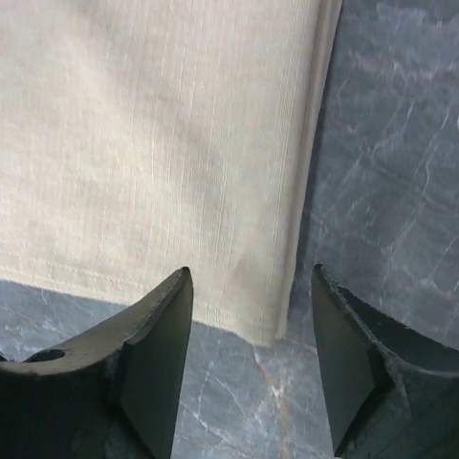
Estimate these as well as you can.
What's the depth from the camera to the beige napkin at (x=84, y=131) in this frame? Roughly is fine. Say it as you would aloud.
one hundred ninety-nine millimetres

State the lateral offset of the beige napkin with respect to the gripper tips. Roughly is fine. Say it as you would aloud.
left: eighty-one millimetres

